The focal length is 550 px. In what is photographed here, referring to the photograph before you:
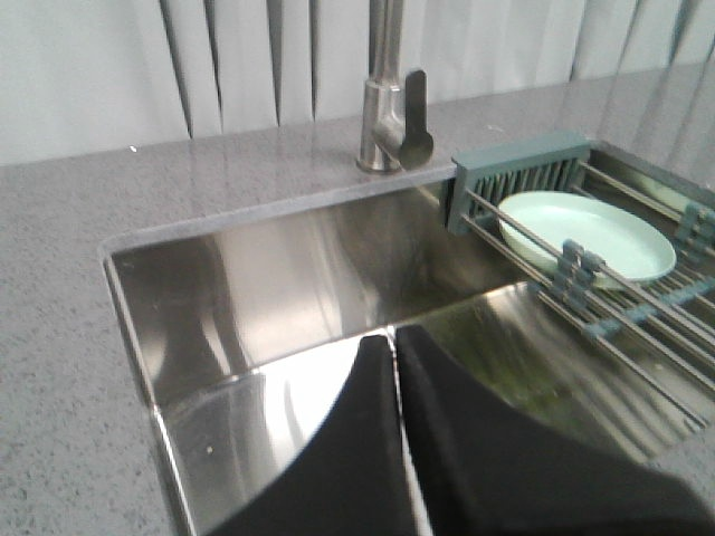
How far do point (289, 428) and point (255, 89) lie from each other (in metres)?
0.39

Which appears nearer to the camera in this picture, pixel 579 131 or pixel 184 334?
pixel 184 334

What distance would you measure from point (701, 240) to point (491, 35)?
37.9 centimetres

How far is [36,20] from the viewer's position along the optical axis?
0.54 m

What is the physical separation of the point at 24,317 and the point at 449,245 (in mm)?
444

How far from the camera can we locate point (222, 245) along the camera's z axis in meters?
0.53

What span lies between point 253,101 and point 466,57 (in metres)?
0.31

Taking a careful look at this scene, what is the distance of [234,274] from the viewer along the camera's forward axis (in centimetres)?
55.4

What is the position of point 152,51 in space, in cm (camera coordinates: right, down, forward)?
(-20.5, -20.6, 59.2)

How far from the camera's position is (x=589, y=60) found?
0.89 m

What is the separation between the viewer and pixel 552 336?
649 millimetres

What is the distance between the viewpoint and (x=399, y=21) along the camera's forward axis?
1.748 feet

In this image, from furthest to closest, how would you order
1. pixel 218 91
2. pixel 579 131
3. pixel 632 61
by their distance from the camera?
pixel 632 61 → pixel 579 131 → pixel 218 91

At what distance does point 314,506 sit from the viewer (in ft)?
0.20

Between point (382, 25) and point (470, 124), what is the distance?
27.3 cm

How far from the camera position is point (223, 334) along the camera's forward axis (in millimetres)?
591

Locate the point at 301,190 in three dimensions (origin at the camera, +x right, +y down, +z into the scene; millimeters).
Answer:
(-43, -55, 552)

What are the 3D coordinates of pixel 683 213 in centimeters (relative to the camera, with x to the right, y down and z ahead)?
(38.0, -3.5, 62.4)

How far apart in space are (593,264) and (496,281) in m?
0.18

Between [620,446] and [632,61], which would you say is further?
[632,61]

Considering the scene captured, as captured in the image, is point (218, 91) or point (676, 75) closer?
point (218, 91)

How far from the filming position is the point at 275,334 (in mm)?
621

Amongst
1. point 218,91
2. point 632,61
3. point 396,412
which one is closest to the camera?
point 396,412
